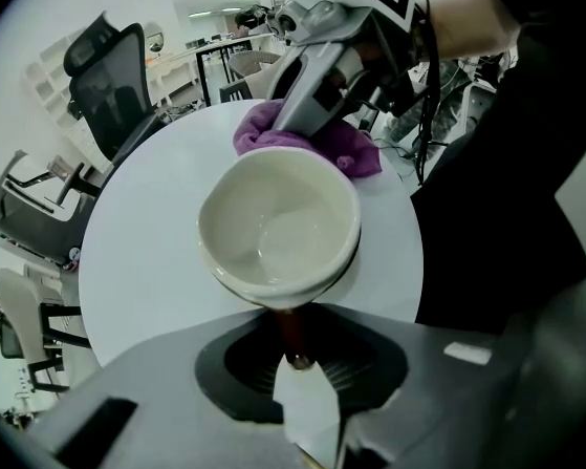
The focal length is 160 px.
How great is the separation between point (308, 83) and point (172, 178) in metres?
0.209

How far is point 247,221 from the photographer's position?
0.109 metres

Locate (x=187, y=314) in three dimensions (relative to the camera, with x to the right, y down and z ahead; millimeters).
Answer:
(-99, 75, 124)

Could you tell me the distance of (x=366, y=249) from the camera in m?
0.137

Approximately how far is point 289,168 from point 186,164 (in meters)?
0.183

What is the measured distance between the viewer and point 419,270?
0.128 m

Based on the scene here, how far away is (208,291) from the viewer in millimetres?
132

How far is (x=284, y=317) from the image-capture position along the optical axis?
0.087 meters

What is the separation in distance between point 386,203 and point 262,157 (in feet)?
0.435

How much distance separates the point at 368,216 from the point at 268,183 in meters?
0.102

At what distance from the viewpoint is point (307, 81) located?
0.262ft

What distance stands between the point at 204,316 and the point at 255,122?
0.559ft

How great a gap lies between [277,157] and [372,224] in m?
0.108

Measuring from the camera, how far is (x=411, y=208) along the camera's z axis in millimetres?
151

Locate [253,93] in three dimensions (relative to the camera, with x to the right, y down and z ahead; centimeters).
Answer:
(-15.1, -52.6, 46.3)

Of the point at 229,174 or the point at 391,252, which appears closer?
the point at 229,174

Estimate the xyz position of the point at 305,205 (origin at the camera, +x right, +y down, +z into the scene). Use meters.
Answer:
(0.009, -0.021, 0.113)

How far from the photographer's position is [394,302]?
0.120m

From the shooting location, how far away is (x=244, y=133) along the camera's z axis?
4.27 inches

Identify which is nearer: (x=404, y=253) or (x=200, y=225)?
(x=200, y=225)
